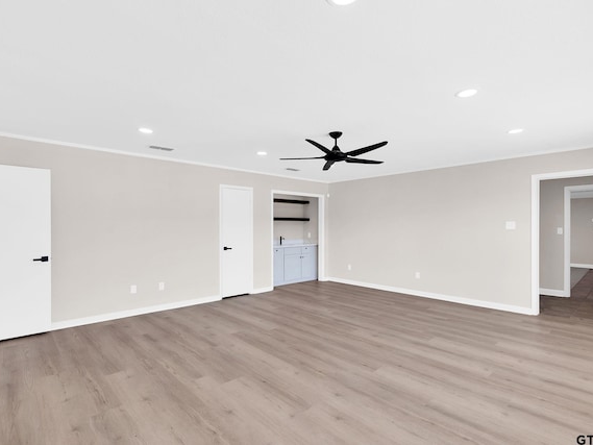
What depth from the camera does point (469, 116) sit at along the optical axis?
3158 millimetres

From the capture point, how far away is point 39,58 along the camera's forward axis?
2.08 m

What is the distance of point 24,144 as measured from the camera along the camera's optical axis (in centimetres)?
388

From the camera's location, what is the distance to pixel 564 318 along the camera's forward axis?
4578 mm

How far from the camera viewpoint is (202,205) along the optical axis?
5514mm

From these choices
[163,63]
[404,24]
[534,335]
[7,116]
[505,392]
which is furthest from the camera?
[534,335]

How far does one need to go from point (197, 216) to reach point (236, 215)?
2.68ft

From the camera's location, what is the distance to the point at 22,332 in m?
3.74

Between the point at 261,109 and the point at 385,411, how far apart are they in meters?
2.77

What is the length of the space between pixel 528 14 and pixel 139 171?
4.86 meters

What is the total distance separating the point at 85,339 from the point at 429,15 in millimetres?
4593

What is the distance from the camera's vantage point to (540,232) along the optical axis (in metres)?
6.20

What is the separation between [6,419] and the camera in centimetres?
220

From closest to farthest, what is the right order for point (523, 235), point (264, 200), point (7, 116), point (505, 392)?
point (505, 392), point (7, 116), point (523, 235), point (264, 200)

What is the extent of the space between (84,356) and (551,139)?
610cm

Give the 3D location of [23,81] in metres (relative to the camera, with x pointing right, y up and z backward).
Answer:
(-2.13, 1.10, -2.41)

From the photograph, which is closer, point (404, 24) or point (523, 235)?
point (404, 24)

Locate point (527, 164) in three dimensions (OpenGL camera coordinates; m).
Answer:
(3.61, 0.91, -4.87)

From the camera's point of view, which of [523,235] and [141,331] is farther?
[523,235]

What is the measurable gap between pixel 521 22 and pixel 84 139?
4588 mm

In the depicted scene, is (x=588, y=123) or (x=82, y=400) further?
(x=588, y=123)

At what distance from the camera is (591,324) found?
4.28 m

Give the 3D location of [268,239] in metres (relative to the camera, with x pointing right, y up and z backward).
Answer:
(-0.60, -0.35, -6.56)
